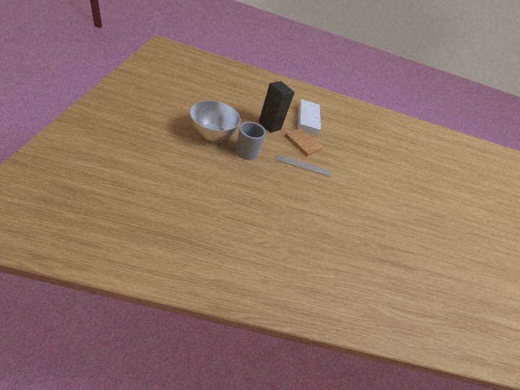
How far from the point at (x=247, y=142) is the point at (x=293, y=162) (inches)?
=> 5.2 inches.
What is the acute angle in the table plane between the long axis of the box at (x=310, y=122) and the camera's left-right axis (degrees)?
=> 83°.
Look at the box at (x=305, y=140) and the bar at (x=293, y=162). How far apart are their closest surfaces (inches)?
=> 1.1 inches.
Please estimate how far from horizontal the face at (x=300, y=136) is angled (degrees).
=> 0°.
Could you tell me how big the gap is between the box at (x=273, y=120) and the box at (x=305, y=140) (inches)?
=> 1.0 inches.
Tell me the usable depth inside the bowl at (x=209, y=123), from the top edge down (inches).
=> 1.9 inches.
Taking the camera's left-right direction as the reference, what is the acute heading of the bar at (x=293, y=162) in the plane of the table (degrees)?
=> 10°.
